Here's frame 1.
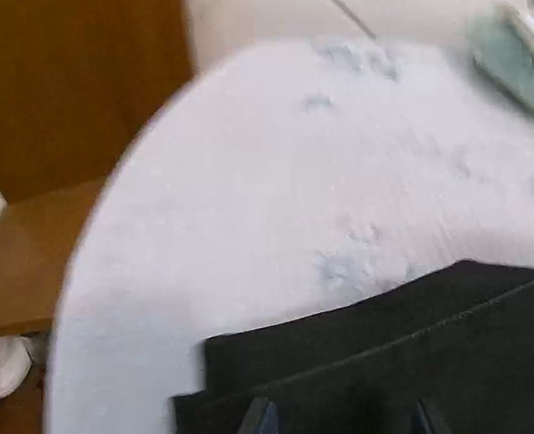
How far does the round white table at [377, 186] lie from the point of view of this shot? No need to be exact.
12 inches
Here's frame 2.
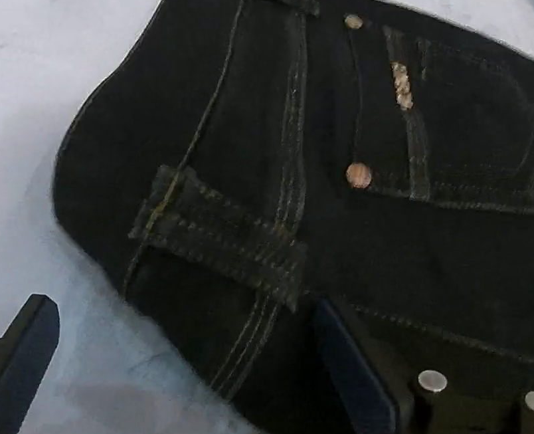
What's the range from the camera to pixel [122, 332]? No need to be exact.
5 inches
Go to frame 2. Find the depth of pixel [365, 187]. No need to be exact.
6 inches
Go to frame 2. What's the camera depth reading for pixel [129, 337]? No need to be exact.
5 inches
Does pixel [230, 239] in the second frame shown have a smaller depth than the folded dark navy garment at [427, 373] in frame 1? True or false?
True
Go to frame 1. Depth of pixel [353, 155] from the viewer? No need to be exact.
13 inches
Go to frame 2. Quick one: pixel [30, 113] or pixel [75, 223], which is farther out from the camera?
Pixel [30, 113]
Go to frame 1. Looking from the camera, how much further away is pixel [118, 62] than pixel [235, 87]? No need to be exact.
8 inches
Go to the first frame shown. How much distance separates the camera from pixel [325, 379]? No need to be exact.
6 inches
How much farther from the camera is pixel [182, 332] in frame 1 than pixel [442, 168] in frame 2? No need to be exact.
2 inches
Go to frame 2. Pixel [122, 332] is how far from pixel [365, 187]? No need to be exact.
4 inches
